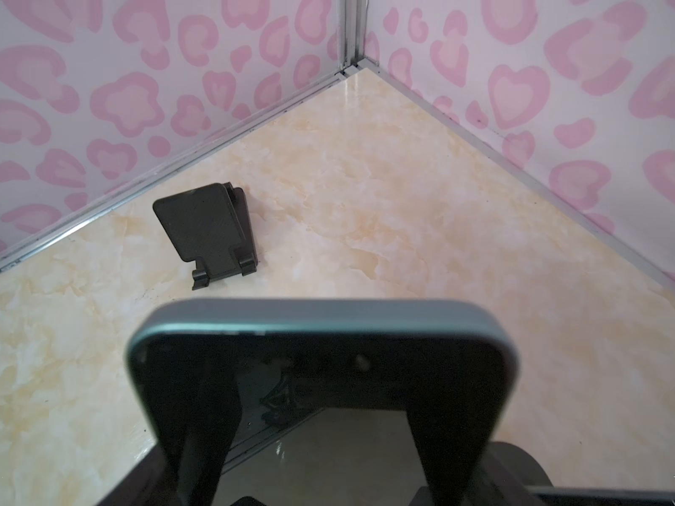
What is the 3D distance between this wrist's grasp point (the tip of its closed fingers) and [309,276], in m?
0.230

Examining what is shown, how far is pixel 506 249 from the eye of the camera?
0.333 metres

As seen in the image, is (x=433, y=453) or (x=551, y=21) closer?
(x=433, y=453)

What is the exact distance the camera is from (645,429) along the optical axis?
0.258 meters

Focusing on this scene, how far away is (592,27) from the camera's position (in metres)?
0.282

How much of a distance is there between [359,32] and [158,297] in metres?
0.509

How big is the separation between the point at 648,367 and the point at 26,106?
2.314 feet

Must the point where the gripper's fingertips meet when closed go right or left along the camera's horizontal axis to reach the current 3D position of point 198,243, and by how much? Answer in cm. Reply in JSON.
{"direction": "left", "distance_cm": 13.4}

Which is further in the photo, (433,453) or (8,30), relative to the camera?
(8,30)

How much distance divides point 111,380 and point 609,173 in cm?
56.6

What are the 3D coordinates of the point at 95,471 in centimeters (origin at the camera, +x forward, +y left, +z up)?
(24.0, 22.0, -18.5)

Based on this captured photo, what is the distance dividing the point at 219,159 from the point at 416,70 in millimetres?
334

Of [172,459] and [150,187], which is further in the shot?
[150,187]

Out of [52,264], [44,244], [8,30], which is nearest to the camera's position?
[8,30]

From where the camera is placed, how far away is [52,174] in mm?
371

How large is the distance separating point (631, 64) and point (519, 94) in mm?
98

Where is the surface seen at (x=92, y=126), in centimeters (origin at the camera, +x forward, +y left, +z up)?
(36.6, 33.9, 16.4)

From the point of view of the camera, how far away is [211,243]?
0.285 m

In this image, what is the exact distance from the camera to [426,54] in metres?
0.430

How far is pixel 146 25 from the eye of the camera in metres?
0.336

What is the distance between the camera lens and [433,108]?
0.451 metres

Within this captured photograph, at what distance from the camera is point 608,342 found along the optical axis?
0.947ft

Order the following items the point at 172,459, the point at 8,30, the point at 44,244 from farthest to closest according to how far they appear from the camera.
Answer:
the point at 44,244, the point at 8,30, the point at 172,459

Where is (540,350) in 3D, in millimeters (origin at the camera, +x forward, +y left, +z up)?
(286, -192, -87)

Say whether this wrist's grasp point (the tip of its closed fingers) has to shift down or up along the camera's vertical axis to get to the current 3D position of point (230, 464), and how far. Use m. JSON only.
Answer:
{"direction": "down", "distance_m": 0.122}

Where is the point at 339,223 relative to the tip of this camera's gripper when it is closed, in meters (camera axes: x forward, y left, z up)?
(0.258, -0.010, 0.084)

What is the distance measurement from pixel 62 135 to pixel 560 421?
24.93 inches
